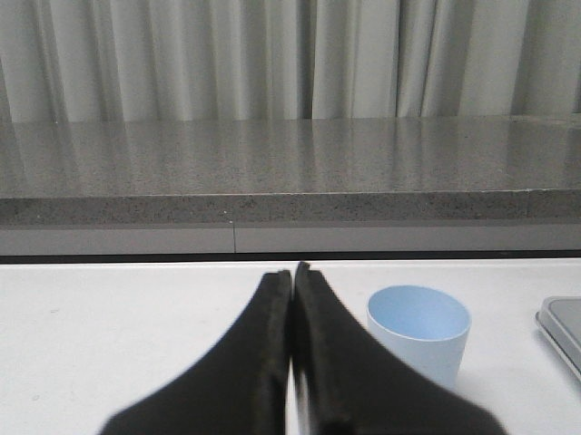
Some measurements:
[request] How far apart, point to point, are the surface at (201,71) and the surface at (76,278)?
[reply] 70.9 cm
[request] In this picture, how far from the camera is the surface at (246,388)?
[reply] 6.5 cm
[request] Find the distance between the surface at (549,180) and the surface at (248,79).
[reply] 76.8 cm
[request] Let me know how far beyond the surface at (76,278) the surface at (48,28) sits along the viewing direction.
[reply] 51.5 cm
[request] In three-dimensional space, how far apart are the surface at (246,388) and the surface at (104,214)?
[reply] 56.9 cm
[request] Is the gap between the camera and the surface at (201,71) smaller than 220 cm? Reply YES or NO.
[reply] YES
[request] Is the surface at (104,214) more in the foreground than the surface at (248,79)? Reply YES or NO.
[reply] YES
